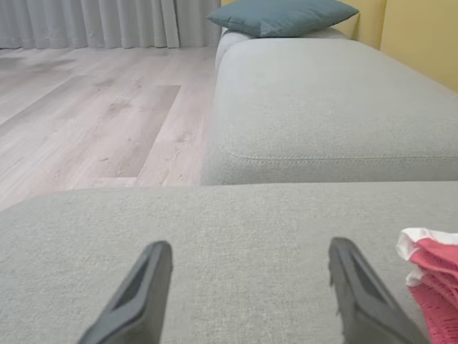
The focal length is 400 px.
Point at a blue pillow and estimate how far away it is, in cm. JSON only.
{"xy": [289, 14], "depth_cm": 156.3}
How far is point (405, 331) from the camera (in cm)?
7.4
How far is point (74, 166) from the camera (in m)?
1.382
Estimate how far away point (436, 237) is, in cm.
24.0
